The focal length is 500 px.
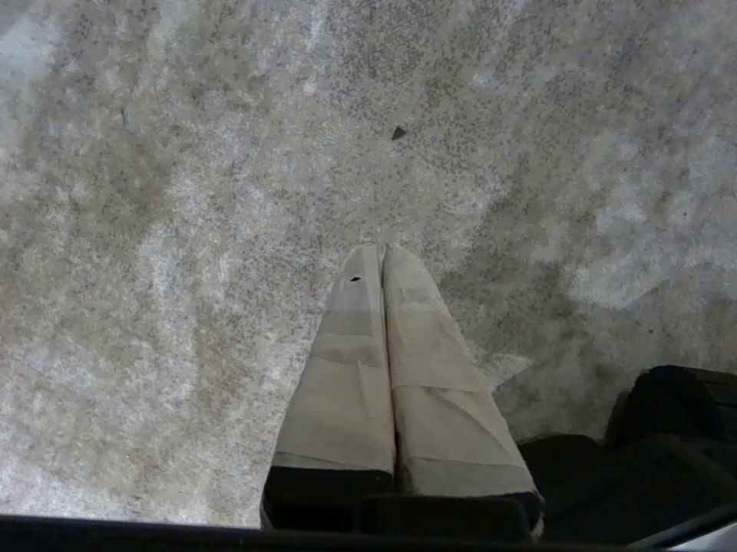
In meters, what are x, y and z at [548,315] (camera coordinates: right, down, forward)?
(0.177, 0.040, 0.509)

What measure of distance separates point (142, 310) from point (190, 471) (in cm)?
19.0

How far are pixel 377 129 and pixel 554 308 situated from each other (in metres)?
0.247

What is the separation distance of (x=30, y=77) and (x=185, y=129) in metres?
0.146

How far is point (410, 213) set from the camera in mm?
476

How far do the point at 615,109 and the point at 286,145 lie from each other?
0.295 meters

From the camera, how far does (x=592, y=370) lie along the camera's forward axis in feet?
1.726

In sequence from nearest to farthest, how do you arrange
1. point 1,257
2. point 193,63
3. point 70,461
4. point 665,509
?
1. point 665,509
2. point 193,63
3. point 1,257
4. point 70,461

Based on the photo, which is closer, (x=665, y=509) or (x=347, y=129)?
(x=665, y=509)

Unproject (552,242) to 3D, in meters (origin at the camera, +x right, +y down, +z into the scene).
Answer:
(0.174, -0.032, 0.490)

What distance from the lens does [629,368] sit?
52.7cm

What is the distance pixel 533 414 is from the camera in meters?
0.536

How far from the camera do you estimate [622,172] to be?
0.475 m

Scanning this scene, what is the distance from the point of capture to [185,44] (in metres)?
0.429

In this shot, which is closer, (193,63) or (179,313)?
(193,63)

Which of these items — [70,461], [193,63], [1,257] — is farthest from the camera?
[70,461]

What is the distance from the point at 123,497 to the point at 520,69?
0.602 m

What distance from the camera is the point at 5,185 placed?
45.2cm

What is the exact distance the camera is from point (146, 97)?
1.438 ft

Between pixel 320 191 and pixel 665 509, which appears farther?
pixel 320 191

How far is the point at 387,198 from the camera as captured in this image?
1.548ft

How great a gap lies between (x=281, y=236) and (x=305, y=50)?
167mm

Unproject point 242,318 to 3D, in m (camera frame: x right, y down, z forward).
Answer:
(-0.128, 0.043, 0.494)
